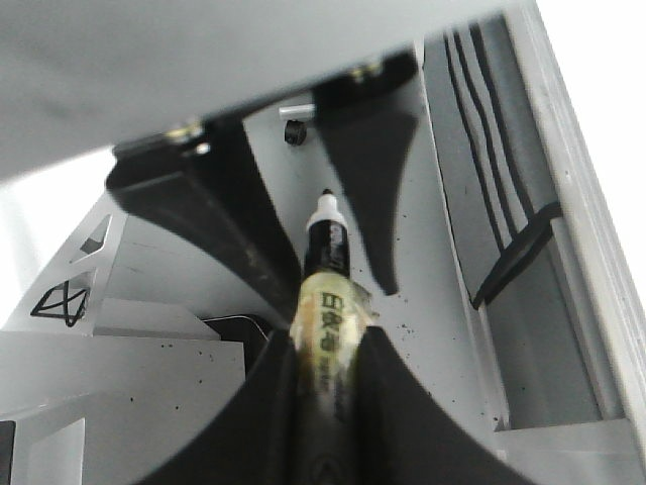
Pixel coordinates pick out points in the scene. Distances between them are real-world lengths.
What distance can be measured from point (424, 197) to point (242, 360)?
1.889ft

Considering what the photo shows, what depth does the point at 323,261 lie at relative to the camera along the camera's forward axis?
0.144 meters

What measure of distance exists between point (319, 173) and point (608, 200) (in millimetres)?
1016

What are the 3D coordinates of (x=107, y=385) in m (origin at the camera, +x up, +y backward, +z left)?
(-0.168, -0.545, 0.240)

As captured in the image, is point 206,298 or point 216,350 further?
point 206,298

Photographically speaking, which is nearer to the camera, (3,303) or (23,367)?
(3,303)

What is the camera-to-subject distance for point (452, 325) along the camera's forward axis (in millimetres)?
1044

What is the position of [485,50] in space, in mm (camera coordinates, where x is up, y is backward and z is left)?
(163, -447, -142)

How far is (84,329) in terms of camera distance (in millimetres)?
532

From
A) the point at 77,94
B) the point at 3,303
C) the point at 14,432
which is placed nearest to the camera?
the point at 77,94

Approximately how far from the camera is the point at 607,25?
0.253 m

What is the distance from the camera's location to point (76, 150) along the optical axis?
0.072m

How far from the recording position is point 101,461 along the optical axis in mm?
511

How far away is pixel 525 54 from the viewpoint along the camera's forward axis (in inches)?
11.34

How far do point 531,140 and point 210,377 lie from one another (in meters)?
0.566

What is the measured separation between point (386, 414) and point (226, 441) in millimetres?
25

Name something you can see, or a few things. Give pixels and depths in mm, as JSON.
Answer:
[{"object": "taped barrel", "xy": [326, 322], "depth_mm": 122}]

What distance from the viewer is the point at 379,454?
78 mm
